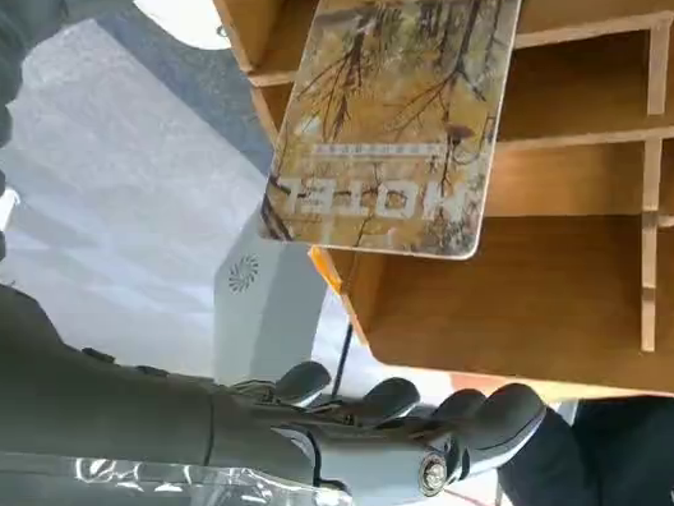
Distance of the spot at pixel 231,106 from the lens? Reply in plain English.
Relative to the camera, the spot at pixel 231,106 sits at a depth of 164.3 centimetres.
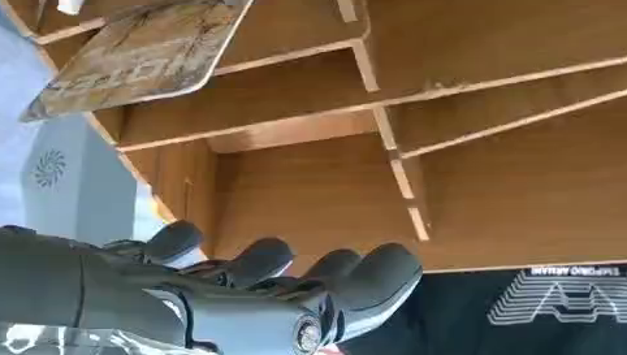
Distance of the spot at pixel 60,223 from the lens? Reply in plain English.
Relative to the camera, the spot at pixel 60,223 sits at a depth of 120.0 centimetres.
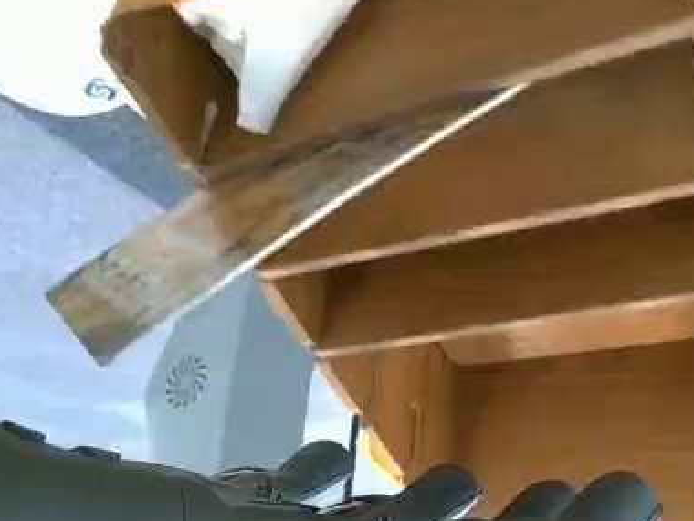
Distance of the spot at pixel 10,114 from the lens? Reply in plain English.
Relative to the camera, the spot at pixel 10,114 sits at a depth of 162.8 centimetres.
